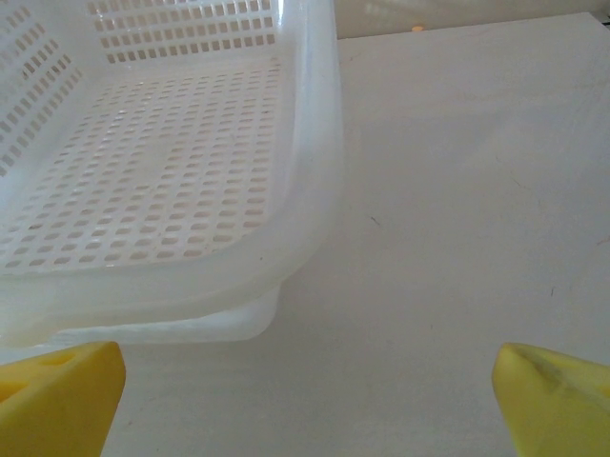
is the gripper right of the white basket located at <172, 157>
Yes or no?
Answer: yes
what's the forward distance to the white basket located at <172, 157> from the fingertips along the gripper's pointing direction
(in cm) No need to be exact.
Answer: 19 cm
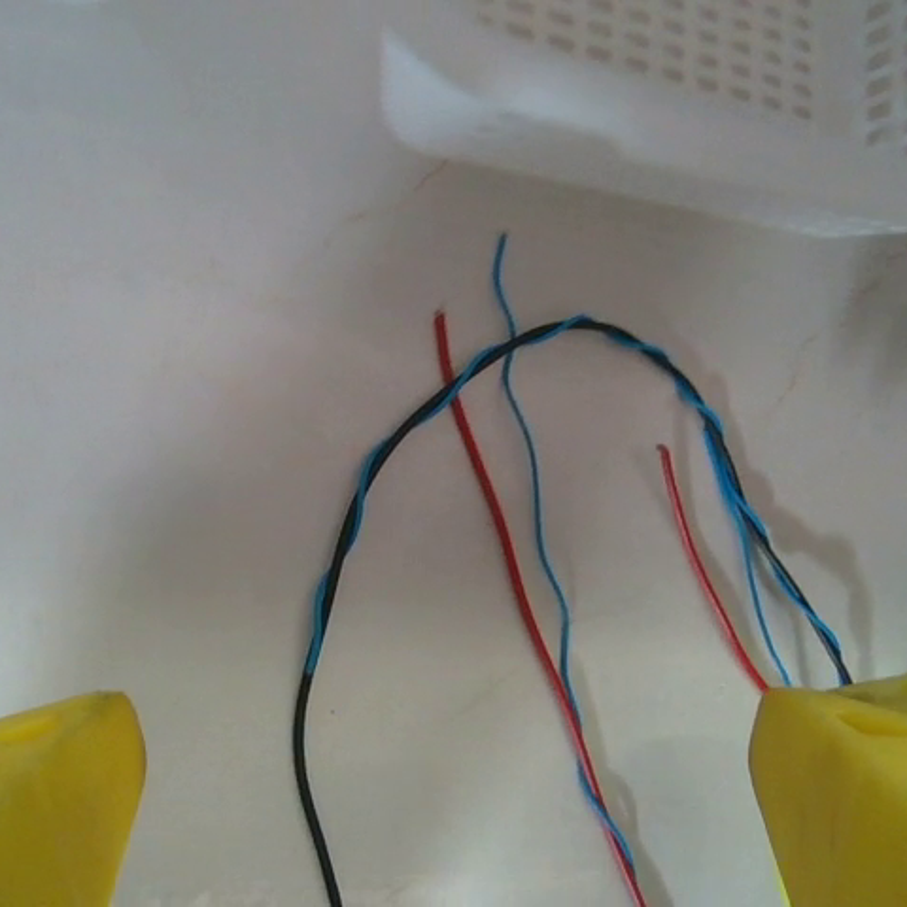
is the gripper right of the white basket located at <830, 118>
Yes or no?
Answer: no
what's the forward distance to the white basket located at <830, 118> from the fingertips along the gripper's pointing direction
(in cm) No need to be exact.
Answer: 26 cm
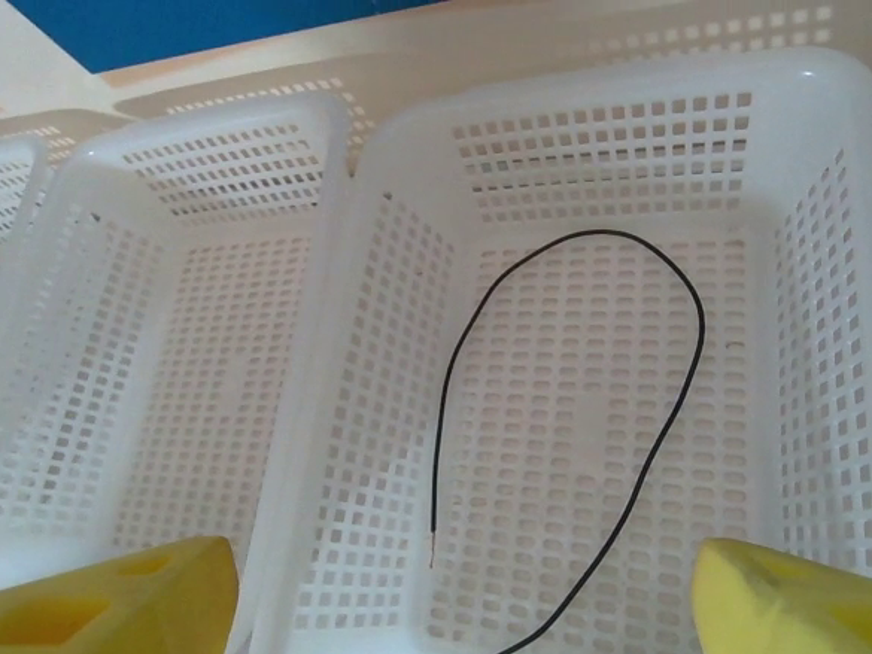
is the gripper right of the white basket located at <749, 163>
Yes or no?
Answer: no
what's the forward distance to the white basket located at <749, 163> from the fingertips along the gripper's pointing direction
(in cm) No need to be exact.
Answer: 27 cm
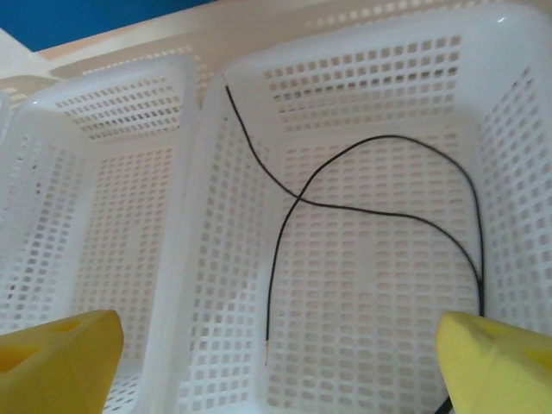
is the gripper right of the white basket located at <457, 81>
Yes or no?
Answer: no
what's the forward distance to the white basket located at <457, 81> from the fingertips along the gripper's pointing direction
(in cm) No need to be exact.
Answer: 24 cm
